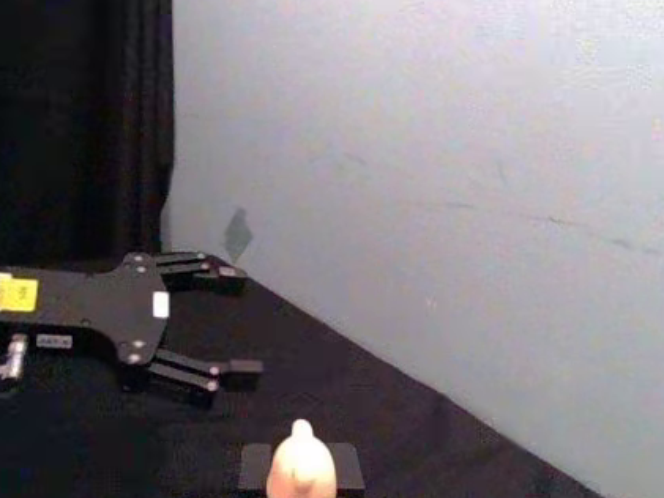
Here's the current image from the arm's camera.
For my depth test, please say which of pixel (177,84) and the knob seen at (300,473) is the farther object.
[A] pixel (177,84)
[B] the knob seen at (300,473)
A
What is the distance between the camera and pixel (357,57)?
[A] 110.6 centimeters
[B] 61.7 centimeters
B
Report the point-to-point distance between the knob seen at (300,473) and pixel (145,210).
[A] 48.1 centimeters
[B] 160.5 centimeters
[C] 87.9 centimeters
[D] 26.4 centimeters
C
